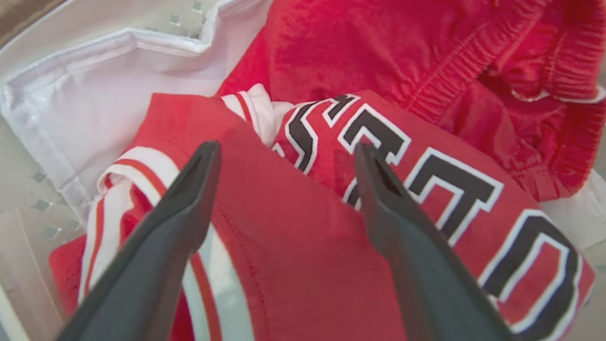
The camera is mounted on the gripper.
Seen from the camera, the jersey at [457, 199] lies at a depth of 11.7 cm.
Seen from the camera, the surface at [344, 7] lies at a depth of 14.9 cm.
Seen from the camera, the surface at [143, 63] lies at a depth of 15.0 cm.
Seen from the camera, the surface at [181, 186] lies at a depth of 8.5 cm.
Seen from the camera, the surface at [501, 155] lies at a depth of 16.6 cm.
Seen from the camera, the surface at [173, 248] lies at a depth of 7.2 cm.
